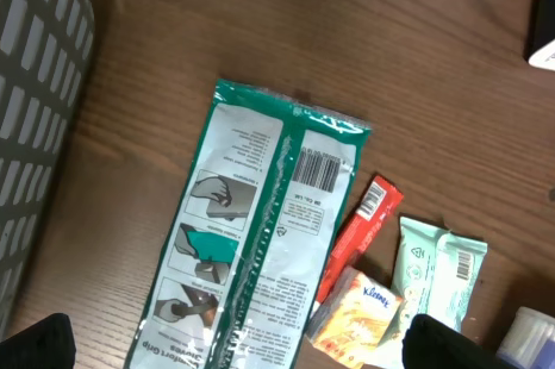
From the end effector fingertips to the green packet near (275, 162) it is 241 mm.
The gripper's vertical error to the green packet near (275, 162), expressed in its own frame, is 45 mm down.
